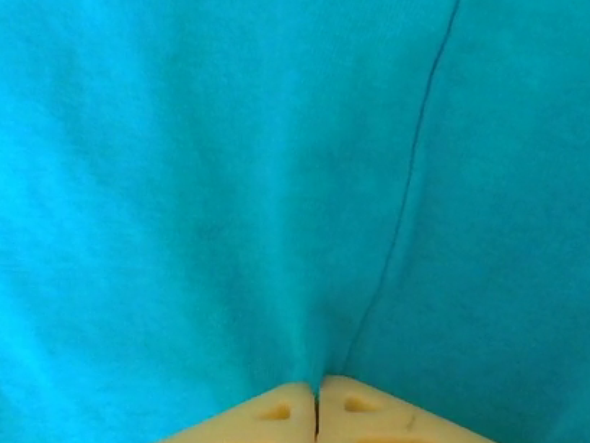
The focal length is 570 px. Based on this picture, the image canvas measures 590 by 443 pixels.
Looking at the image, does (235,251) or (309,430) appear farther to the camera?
(235,251)

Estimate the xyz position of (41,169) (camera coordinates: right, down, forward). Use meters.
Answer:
(-0.049, -0.010, 0.110)

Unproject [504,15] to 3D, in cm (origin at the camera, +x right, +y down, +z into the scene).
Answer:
(3.5, -3.5, 9.2)

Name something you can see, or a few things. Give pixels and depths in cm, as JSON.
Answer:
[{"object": "t-shirt", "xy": [137, 67], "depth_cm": 10.5}]

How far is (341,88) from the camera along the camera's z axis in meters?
0.097

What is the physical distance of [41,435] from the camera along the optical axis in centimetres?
11.7

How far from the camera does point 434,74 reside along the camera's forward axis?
9.5cm

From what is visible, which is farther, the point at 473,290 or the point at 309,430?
the point at 473,290

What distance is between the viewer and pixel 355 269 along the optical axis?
0.100 meters

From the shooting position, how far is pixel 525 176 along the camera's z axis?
9.4cm

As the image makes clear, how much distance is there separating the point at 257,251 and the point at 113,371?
3.8 centimetres

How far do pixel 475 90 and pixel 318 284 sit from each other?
0.142 ft

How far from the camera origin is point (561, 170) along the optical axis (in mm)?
93

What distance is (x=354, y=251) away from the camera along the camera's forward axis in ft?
0.327

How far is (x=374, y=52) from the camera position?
3.73 inches

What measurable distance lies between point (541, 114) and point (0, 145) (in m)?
0.101

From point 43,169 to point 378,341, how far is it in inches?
2.81
